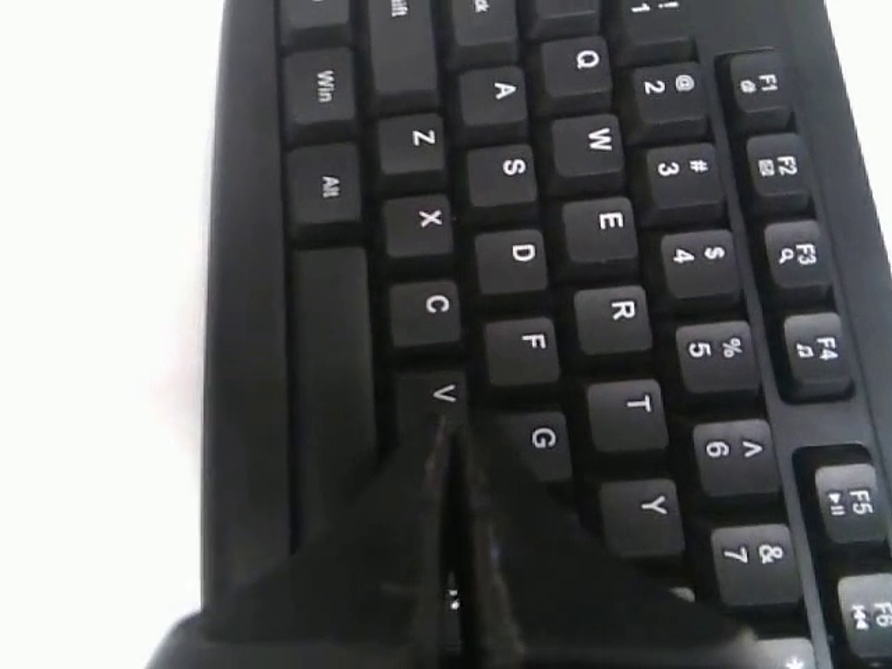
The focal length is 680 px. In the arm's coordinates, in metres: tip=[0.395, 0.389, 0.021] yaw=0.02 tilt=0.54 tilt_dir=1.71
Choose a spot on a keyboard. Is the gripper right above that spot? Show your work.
Keyboard: pixel (577, 226)
Where the gripper would land: (456, 491)
Offset right in the picture ~ 0.025 m
Offset up in the picture ~ 0.055 m
Picture right, in the arm's axes = (cos(yaw), sin(yaw)) = (cos(0.02), sin(0.02)) = (1.000, 0.020)
Picture up, in the arm's axes = (-sin(yaw), cos(yaw)) = (-0.020, 1.000)
Move = offset right * picture right + offset up * picture up = 0.025 * (1.000, 0.020) + 0.055 * (-0.020, 1.000) = (0.024, 0.056) m
Target = tip + move = (0.395, 0.389) + (0.024, 0.056) = (0.419, 0.445) m
Length of the move = sqrt(0.024**2 + 0.056**2) = 0.061 m
Lined up (within 0.02 m)? 0.061 >= 0.02, so no
